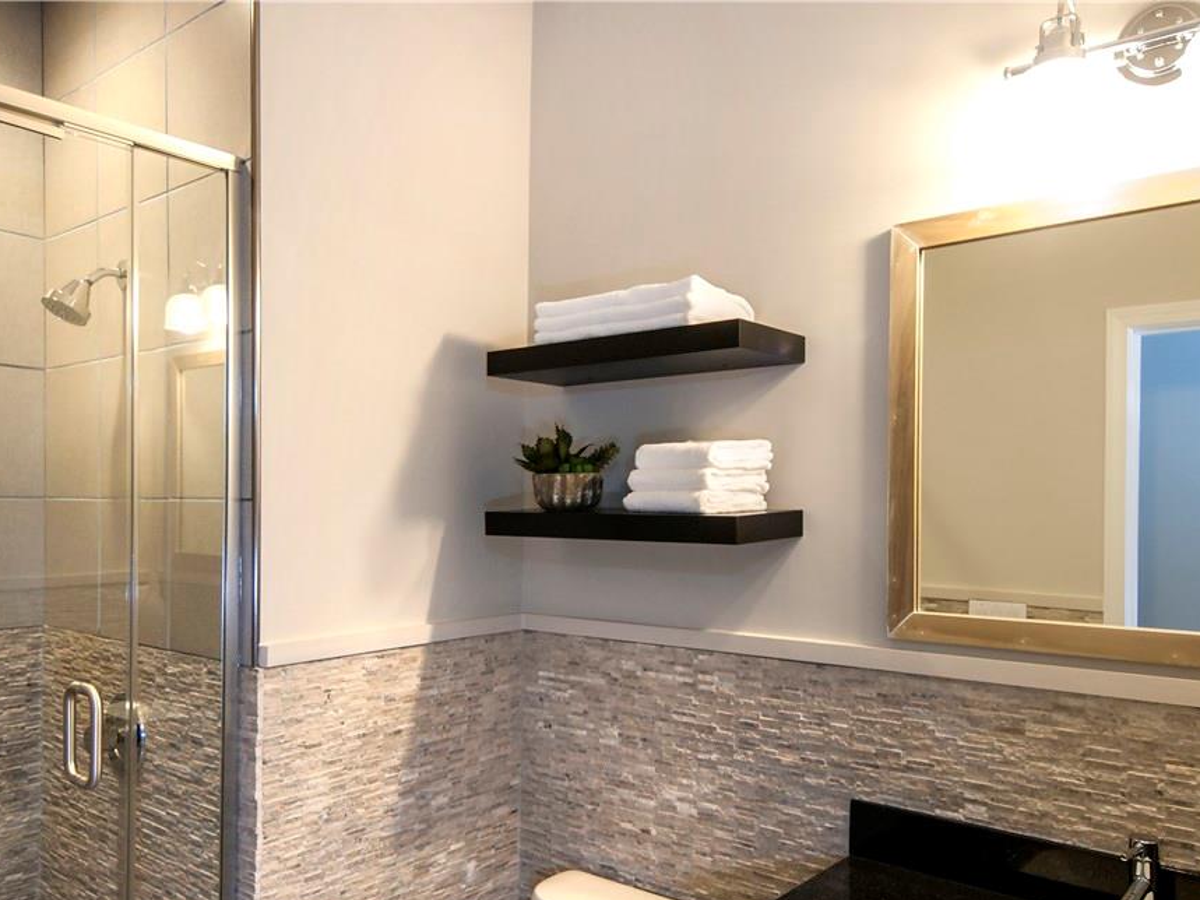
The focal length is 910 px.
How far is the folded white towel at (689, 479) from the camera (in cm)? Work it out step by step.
Edge pixels: (627, 478), (768, 482)
Real span: about 27.1 cm
Span in the image = sqrt((768 - 627)^2 + (482 - 478)^2) = 141 px
Depth = focal length * real span / span in the image = 910 * 27.1 / 141 = 174.9 cm
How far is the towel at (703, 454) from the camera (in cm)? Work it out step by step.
Edge pixels: (634, 454), (773, 454)
Real span: about 26.6 cm
Span in the image = 773 - 634 = 139 px
Depth = focal length * real span / span in the image = 910 * 26.6 / 139 = 174.1 cm
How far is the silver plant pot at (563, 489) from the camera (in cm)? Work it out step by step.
Edge pixels: (532, 491), (602, 490)
Real span: about 15.2 cm
Span in the image = sqrt((602 - 532)^2 + (491 - 490)^2) = 70 px
Depth = focal length * real span / span in the image = 910 * 15.2 / 70 = 197.6 cm
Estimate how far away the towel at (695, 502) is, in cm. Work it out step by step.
Edge pixels: (622, 502), (766, 502)
Real span: about 27.9 cm
Span in the image = 766 - 622 = 144 px
Depth = focal length * real span / span in the image = 910 * 27.9 / 144 = 176.3 cm
